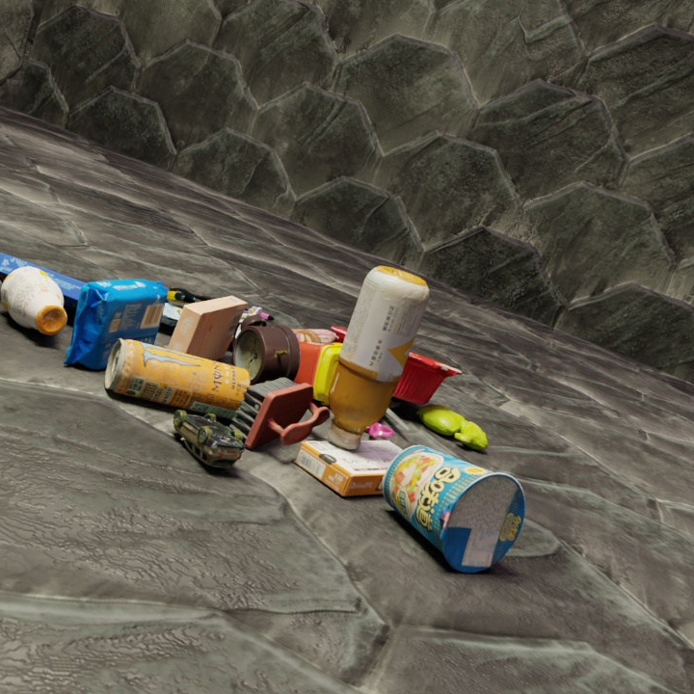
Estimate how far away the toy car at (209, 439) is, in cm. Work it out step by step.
Edges: (173, 415), (241, 456)
True size ~ 7.6 cm
Size in pixels = sqrt((241 - 173)**2 + (456 - 415)**2) = 79 px
Focal length ~ 880 px
Distance from the camera = focal length * true size / size in pixels = 880 * 7.6 / 79 = 84.7 cm
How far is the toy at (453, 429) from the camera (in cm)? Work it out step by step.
Edges: (419, 410), (488, 443)
True size ~ 10.5 cm
Size in pixels = sqrt((488 - 419)**2 + (443 - 410)**2) = 76 px
Distance from the camera = focal length * true size / size in pixels = 880 * 10.5 / 76 = 121.6 cm
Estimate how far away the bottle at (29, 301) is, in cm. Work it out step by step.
Edges: (33, 267), (33, 329)
True size ~ 7.1 cm
Size in pixels = 329 - 267 = 62 px
Distance from the camera = focal length * true size / size in pixels = 880 * 7.1 / 62 = 100.8 cm
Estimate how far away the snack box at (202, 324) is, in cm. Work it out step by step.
Edges: (229, 295), (204, 358)
True size ~ 8.4 cm
Size in pixels = sqrt((229 - 204)**2 + (358 - 295)**2) = 68 px
Distance from the camera = focal length * true size / size in pixels = 880 * 8.4 / 68 = 108.7 cm
